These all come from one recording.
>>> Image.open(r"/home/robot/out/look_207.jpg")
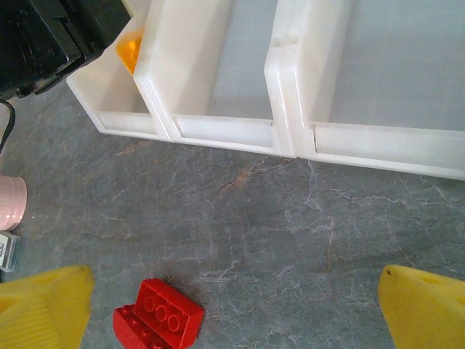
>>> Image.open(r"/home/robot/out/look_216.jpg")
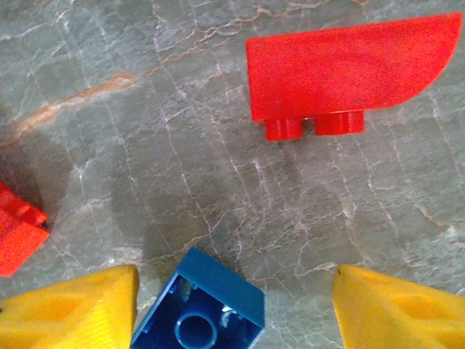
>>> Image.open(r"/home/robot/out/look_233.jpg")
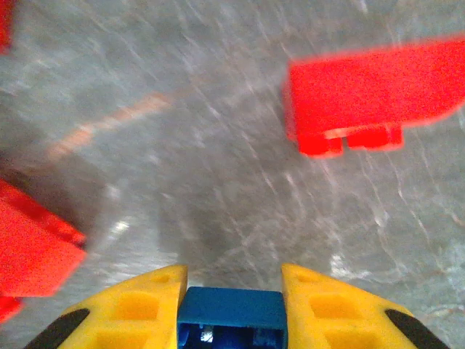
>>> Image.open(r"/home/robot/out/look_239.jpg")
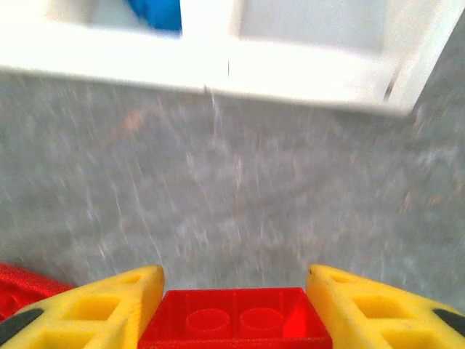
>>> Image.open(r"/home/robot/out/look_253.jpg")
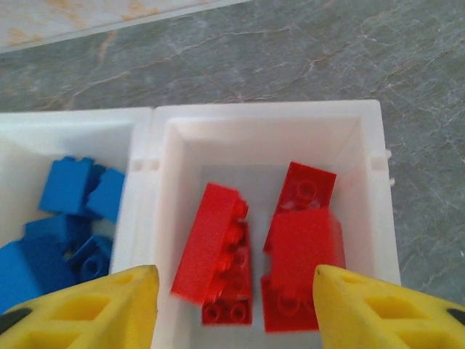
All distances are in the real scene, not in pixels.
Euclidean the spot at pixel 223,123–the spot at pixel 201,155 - 5.3cm
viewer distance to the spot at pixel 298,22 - 26.2cm
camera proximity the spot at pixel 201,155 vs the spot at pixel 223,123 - The spot at pixel 223,123
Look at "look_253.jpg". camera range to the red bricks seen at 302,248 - 14.6cm
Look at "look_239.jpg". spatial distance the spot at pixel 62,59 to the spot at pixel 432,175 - 24.7cm
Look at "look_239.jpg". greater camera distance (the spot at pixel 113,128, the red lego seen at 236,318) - The spot at pixel 113,128
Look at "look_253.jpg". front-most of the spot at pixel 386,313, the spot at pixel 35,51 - The spot at pixel 386,313
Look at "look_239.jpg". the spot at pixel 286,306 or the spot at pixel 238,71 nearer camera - The spot at pixel 286,306
